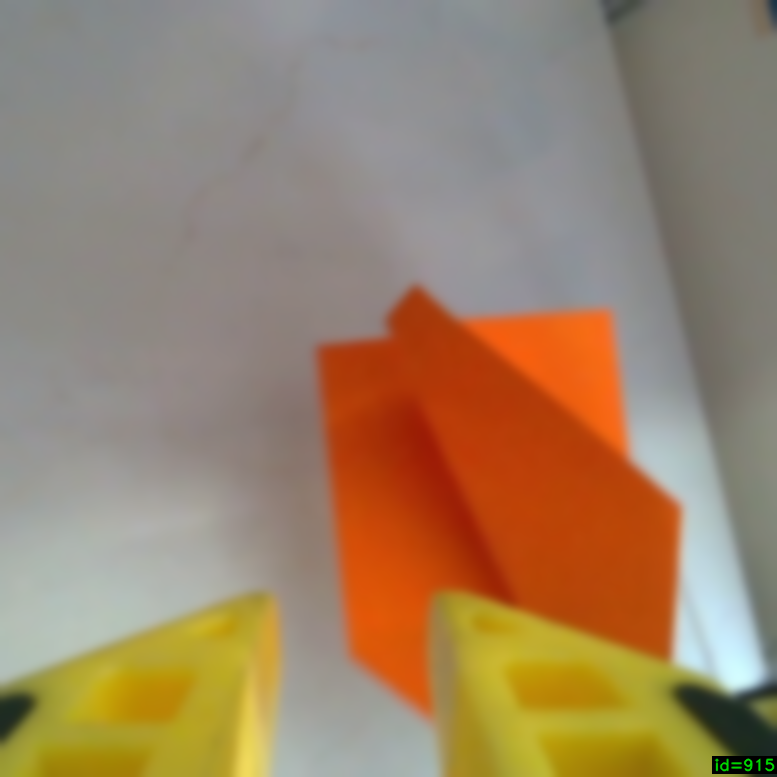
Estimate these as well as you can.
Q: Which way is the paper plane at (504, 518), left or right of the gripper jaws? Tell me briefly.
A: Right, that's it.
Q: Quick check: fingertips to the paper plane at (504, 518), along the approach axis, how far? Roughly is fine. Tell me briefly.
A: Approx. 80 millimetres.
